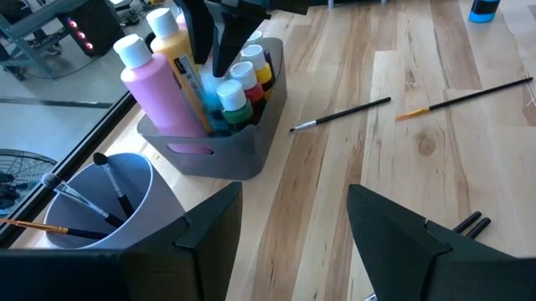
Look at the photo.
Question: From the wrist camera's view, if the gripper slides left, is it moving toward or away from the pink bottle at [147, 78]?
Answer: toward

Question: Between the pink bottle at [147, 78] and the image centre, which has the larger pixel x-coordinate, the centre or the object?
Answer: the centre

